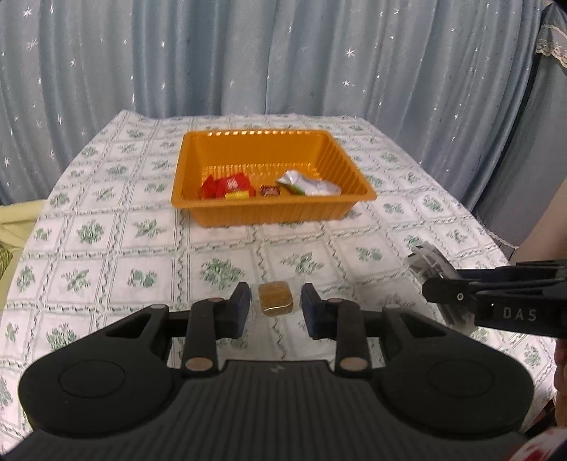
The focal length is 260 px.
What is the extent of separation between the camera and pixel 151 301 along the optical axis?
0.270m

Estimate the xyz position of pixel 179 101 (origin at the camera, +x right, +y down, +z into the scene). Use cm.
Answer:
(-29.1, -36.7, 69.9)

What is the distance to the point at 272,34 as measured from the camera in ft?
1.922

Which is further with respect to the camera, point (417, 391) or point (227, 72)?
point (227, 72)

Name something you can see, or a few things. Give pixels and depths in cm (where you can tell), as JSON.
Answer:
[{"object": "tiny dark candy", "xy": [269, 190]}, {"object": "small golden-brown cube", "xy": [276, 299], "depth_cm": 15.5}, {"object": "worktop", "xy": [106, 262], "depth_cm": 29.7}, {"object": "silver foil packet", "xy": [308, 182], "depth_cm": 41.3}]

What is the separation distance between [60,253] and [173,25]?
0.621 m

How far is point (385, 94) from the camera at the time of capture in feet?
2.746

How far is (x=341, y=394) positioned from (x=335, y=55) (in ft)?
2.781

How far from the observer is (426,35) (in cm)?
65.5

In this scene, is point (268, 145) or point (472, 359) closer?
point (472, 359)

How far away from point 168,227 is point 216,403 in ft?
1.123

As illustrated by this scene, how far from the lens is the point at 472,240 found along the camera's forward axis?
0.395 meters

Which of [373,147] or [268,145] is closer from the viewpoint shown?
[268,145]

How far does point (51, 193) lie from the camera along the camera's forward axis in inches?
14.81

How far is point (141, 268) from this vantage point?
0.983 feet

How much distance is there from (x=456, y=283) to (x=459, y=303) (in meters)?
0.015

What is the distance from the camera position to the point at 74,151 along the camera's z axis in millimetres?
653

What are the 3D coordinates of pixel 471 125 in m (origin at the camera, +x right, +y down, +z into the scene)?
(0.953, -0.479, 0.963)
